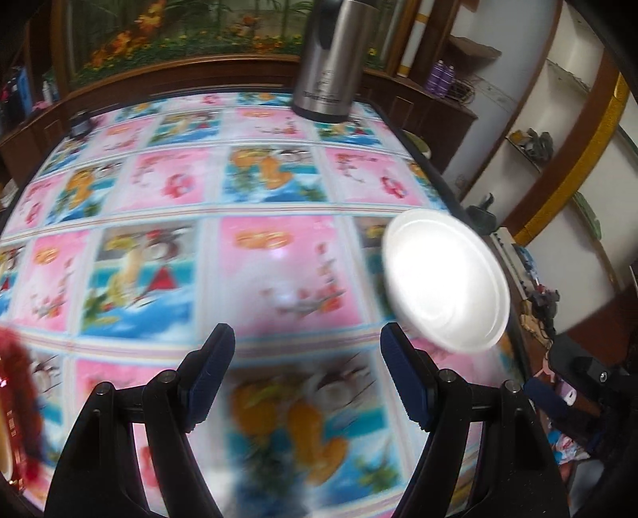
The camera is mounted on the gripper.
Q1. What's the depth of point (359, 137) in this frame?
A1. 405 mm

Q2. Does point (114, 274) lie beyond 300 mm of the camera?
A2. no

Q3. Say the depth of point (400, 269).
A3. 237 mm

Q4. Figure out whether point (493, 152) or point (117, 338) is nearer the camera.
A4. point (117, 338)

Q5. Need the closer of point (182, 78) and point (310, 378) to the camera.
A5. point (310, 378)

